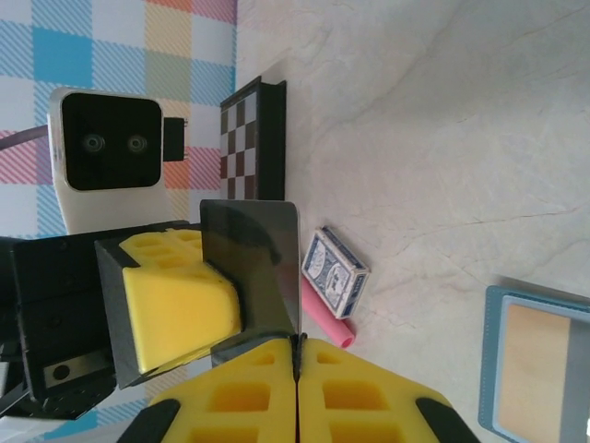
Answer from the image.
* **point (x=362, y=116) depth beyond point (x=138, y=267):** 0.265 m
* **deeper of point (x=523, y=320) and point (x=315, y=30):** Point (x=315, y=30)
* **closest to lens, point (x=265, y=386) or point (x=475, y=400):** Point (x=265, y=386)
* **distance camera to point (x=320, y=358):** 0.080 m
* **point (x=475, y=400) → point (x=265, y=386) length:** 0.273 m
